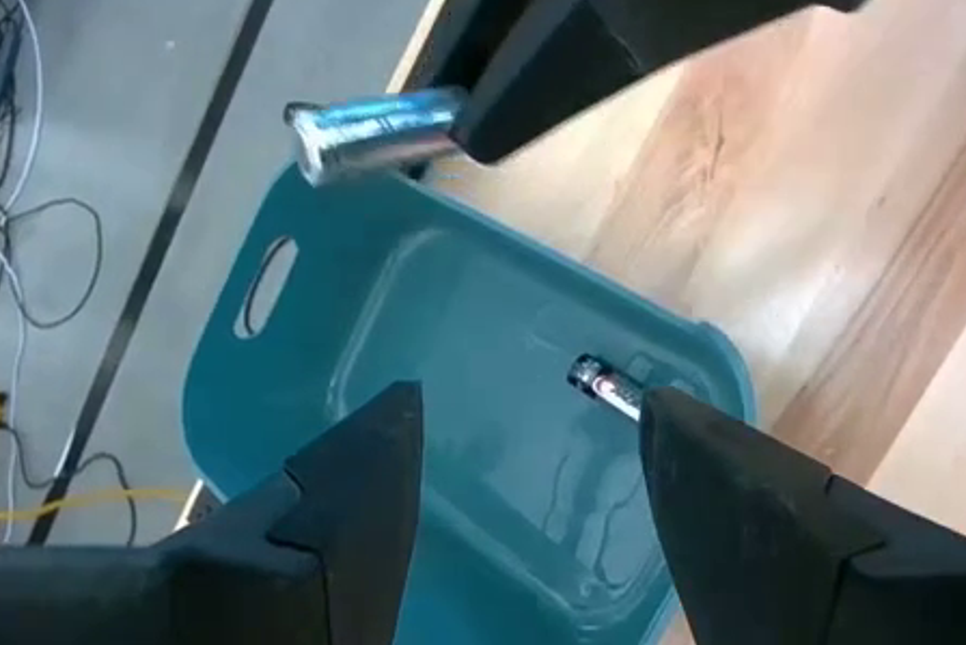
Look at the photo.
To grasp the silver battery at <378, 132>, what opening width is needed? Give it in inches.

0.5

Give an estimate of the overall length of the silver battery at <378, 132>. Give it in inches.

1.2

Any idea how far the blue bin at <432, 300> is from the black-and-silver battery at <594, 376>? Give it in inches.

3.6

Which has the larger depth value, the silver battery at <378, 132> or the blue bin?

blue bin

